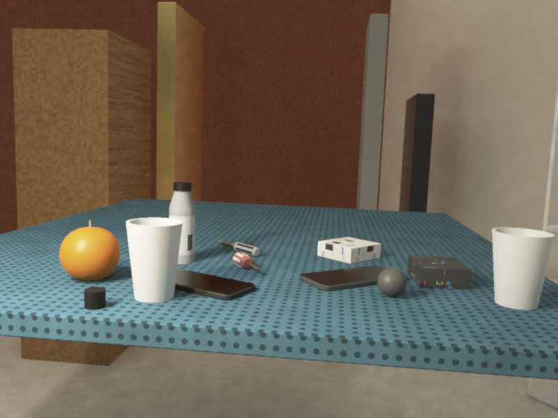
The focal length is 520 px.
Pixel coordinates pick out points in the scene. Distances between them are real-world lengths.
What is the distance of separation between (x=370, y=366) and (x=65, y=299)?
5.402 feet

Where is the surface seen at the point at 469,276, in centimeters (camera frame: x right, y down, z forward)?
(28.0, 10.0, 76.7)

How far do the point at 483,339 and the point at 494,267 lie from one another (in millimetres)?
163

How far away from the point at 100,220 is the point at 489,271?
887mm

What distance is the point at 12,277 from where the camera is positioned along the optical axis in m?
0.746

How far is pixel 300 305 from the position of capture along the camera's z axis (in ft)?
2.183

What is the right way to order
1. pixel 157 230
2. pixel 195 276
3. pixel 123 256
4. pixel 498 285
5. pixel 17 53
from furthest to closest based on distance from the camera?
pixel 17 53
pixel 123 256
pixel 195 276
pixel 498 285
pixel 157 230

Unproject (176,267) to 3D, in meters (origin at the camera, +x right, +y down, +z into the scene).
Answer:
(-0.132, 0.075, 0.670)

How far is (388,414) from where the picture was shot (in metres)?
1.713

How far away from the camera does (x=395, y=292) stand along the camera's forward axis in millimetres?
700

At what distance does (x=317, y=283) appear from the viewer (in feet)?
2.449

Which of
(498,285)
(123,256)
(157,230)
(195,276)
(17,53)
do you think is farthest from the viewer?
(17,53)

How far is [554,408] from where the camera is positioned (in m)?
1.784

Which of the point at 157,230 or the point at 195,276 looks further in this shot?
the point at 195,276

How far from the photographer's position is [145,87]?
2223mm

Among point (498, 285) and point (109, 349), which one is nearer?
point (498, 285)

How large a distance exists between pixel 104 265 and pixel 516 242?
54.9cm

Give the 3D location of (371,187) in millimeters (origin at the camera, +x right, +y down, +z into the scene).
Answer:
(365, -84, 2057)

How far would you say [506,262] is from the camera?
0.679 metres

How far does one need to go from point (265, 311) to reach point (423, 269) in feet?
0.873

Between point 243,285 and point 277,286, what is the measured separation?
0.180ft

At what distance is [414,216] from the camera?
1.561 meters
